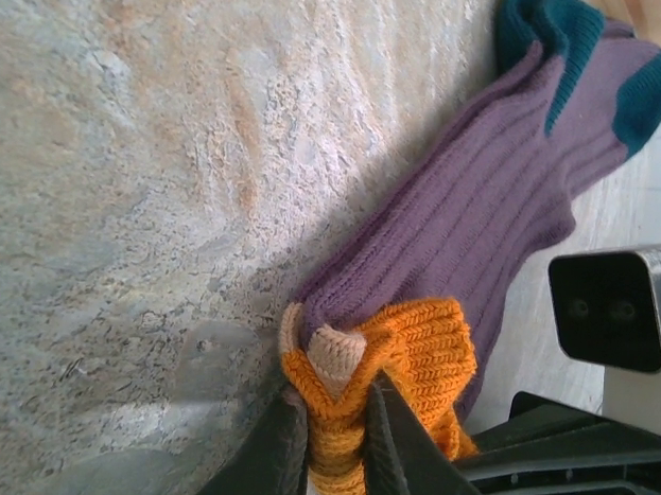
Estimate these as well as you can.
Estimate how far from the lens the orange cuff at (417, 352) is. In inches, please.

3.9 in, roughly.

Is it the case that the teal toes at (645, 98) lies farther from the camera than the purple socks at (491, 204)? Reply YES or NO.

YES

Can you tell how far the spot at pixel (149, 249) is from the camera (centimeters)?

Looks like 6.8 cm.

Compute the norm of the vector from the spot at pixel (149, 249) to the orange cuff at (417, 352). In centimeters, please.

I get 6.4 cm.

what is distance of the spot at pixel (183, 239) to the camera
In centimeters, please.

Looks like 7.2 cm.

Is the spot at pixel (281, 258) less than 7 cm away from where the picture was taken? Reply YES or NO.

NO

